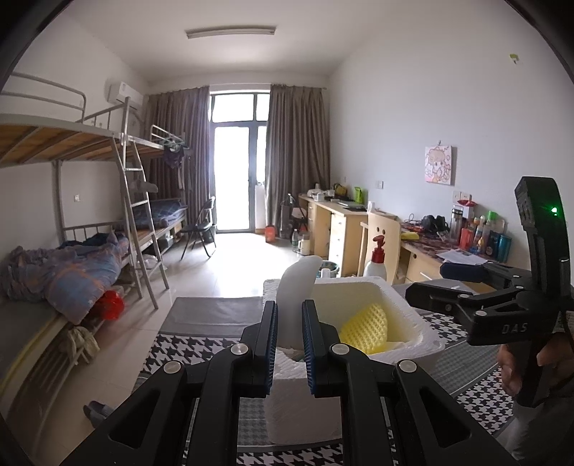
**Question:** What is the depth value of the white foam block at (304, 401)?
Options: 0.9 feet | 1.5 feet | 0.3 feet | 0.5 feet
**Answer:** 0.5 feet

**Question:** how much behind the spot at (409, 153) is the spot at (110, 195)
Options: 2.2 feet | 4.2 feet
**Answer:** 2.2 feet

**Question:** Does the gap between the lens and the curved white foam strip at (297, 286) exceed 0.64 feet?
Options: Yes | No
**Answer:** No

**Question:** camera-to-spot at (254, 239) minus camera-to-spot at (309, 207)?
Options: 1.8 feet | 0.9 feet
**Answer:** 1.8 feet

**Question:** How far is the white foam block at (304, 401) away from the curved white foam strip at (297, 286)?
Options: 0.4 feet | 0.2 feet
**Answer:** 0.4 feet

